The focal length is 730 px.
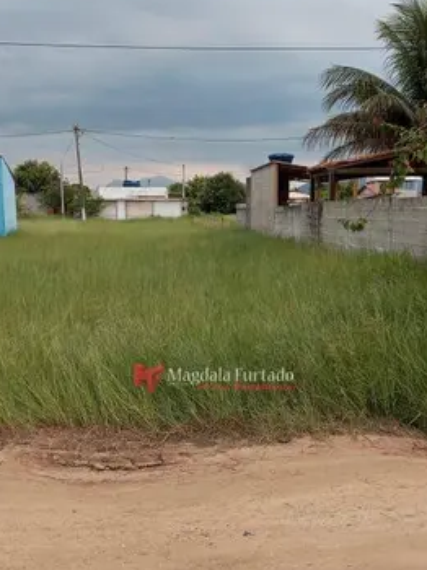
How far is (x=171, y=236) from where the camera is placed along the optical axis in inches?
1075

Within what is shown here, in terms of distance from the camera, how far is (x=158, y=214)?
7633cm

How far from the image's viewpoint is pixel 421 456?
4.63 m

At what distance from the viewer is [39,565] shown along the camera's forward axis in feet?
10.7

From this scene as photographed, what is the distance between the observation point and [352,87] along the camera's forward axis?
2526cm

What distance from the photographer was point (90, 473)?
4388 millimetres

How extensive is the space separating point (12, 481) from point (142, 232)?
2922cm

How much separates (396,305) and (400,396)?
2.07 m

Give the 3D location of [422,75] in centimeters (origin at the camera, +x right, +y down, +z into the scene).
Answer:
(679, -676, 2469)

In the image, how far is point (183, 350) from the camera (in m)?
5.64

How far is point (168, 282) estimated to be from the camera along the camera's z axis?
35.2ft

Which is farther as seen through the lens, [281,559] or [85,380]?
[85,380]

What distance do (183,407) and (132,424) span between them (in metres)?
0.39

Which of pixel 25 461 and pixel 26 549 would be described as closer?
pixel 26 549

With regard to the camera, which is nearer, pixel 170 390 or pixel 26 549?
pixel 26 549

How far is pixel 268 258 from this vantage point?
48.3 feet

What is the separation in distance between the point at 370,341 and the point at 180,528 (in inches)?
105

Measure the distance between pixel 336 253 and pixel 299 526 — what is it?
11.2m

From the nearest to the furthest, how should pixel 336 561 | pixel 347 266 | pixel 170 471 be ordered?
pixel 336 561
pixel 170 471
pixel 347 266

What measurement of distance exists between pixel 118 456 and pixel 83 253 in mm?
13767

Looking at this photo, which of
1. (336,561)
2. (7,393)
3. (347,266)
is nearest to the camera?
(336,561)

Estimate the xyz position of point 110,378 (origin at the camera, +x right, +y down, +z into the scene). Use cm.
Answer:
(-76, 69, 529)

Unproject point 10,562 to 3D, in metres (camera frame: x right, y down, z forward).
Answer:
(-0.96, 1.31, 3.30)
